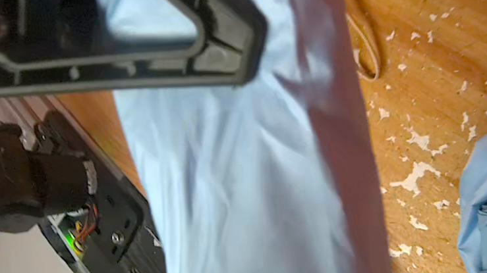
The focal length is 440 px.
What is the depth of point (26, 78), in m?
0.12
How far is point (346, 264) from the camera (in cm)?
10.2
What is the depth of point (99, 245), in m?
0.51
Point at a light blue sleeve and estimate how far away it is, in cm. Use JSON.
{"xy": [255, 163], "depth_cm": 10.8}
